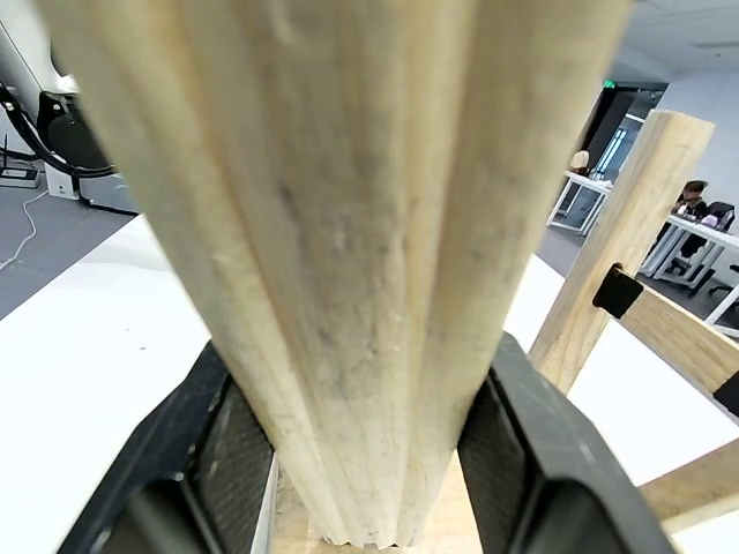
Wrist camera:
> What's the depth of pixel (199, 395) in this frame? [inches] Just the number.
2.4
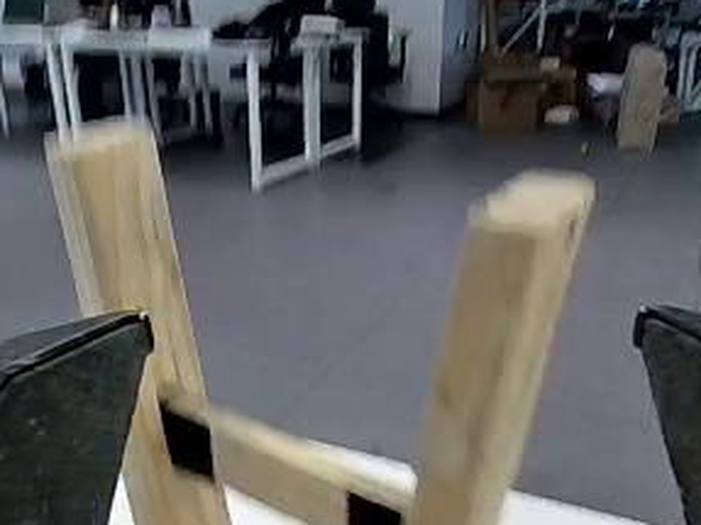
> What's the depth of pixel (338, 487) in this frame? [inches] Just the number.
7.4
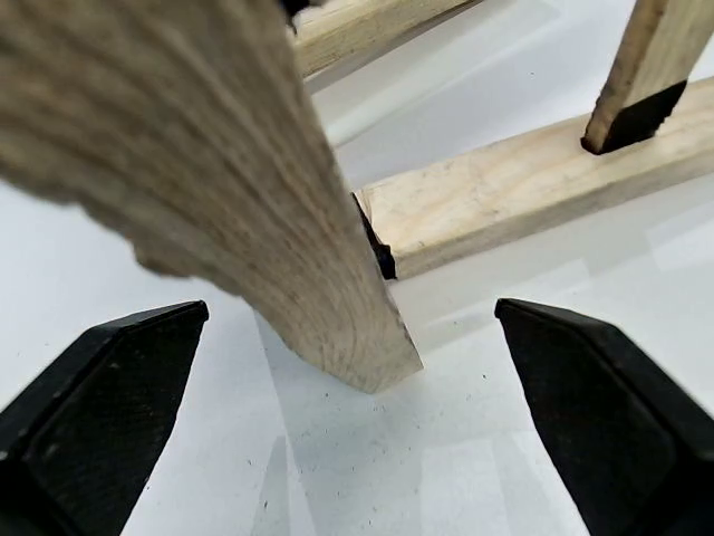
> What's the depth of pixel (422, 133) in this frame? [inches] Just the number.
7.5
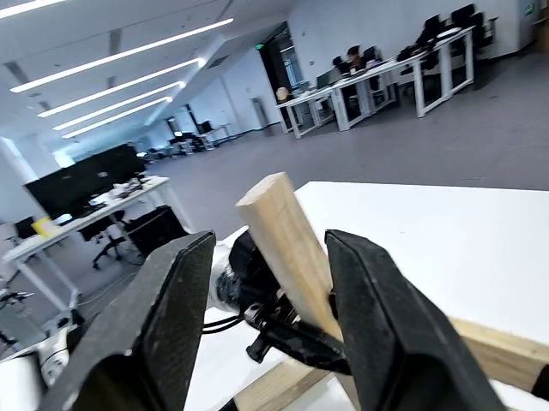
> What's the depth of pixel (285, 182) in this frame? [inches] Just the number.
6.6
